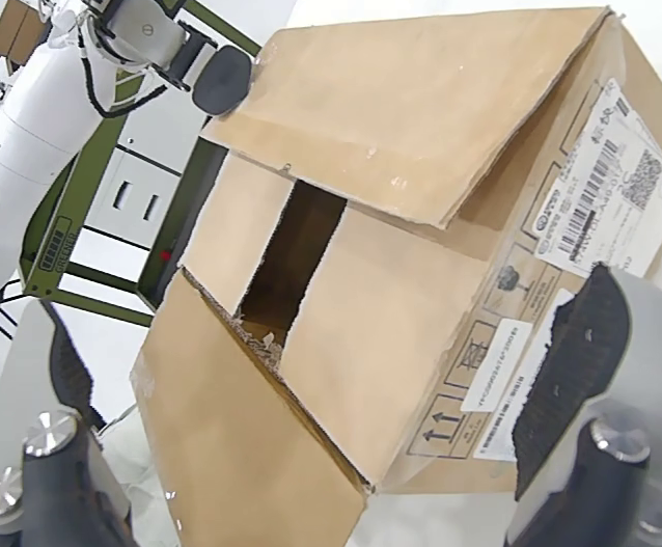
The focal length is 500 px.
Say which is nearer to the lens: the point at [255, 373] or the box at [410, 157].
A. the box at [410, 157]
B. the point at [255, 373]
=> A.
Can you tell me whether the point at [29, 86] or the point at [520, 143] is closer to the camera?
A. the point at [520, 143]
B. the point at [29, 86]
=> A.
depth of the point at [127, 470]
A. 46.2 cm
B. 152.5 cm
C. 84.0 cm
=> C.
